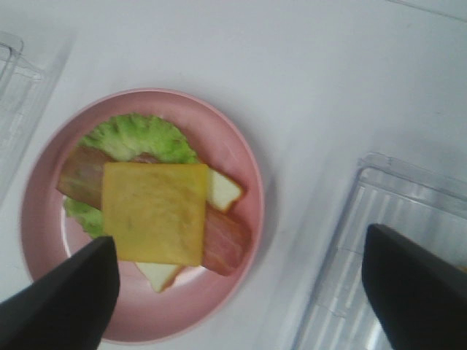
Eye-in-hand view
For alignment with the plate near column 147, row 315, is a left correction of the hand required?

yes

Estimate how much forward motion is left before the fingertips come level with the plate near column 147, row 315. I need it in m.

0.138 m

